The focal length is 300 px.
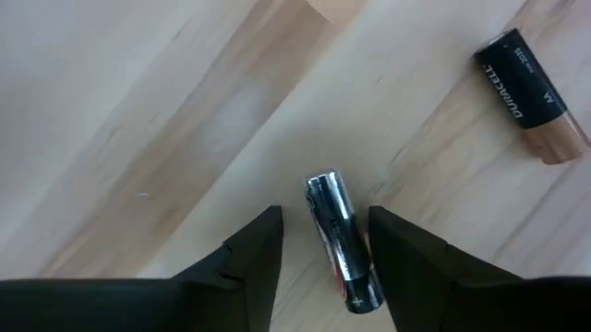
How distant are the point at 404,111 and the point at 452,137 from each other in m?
0.017

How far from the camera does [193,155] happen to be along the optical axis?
8.7cm

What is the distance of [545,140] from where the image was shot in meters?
0.088

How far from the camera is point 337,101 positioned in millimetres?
87

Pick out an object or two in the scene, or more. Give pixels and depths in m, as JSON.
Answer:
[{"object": "silvery battery", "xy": [342, 242], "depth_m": 0.089}]

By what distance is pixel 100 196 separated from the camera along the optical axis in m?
0.087

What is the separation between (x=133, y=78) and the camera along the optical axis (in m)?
0.084

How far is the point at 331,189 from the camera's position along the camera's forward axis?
87 millimetres

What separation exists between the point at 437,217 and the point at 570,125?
4.6 centimetres

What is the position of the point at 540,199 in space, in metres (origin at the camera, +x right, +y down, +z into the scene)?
(0.076, 0.010, 0.093)

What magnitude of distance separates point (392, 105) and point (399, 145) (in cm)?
1.2

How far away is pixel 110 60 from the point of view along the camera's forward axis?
8.3cm

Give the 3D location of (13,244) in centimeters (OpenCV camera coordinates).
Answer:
(-8.5, 2.3, 8.8)

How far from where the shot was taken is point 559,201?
9.3cm

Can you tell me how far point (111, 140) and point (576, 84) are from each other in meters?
0.138
